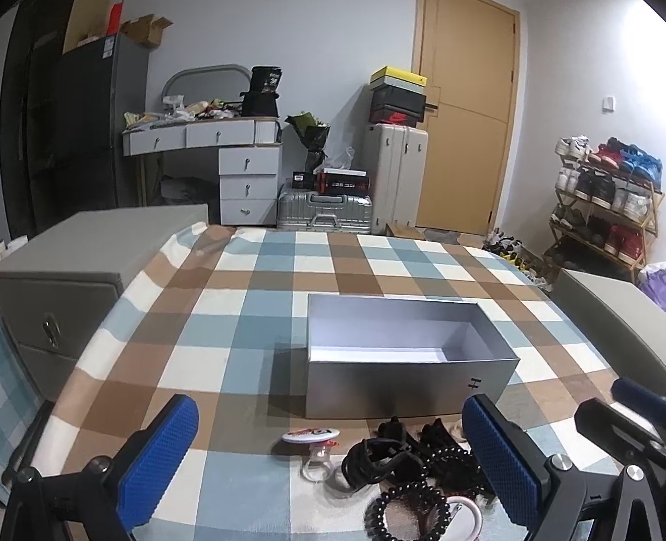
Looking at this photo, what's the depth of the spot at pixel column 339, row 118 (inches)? About 78.1 in.
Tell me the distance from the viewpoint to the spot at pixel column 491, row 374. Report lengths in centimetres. About 22.6 cm.
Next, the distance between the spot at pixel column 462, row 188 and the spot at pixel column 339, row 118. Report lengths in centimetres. About 109.6 cm.
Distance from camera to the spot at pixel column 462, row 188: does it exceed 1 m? Yes.
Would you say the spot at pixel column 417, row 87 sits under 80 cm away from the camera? No.
